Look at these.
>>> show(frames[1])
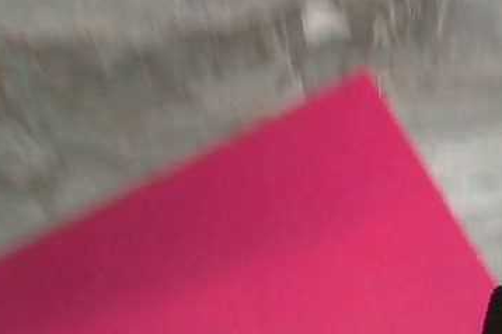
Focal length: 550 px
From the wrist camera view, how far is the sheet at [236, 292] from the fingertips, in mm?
110
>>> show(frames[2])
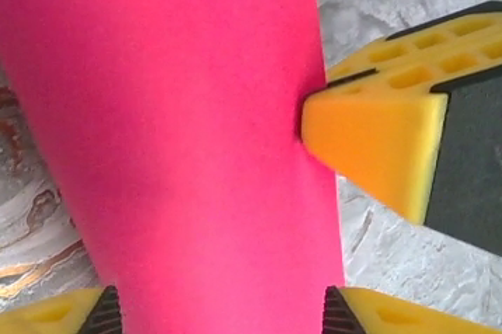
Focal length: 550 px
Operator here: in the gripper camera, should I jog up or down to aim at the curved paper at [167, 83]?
up
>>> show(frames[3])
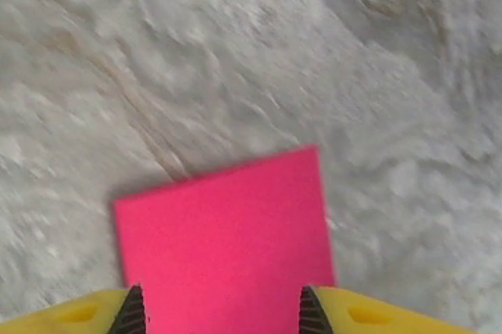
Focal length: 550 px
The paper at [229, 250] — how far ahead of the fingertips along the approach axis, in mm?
86
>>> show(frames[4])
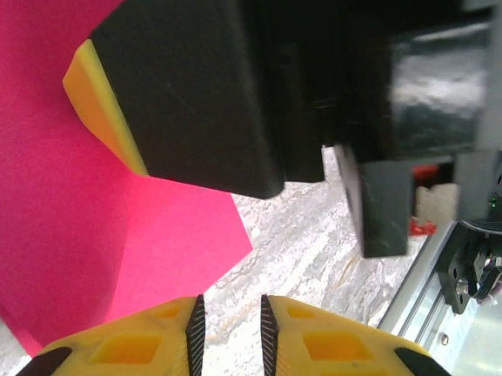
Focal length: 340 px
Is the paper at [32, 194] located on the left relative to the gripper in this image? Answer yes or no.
Yes.
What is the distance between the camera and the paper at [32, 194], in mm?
106
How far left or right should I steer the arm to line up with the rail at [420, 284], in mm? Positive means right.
161
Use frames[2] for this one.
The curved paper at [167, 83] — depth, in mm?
122
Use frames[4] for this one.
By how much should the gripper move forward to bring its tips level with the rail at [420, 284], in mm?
157
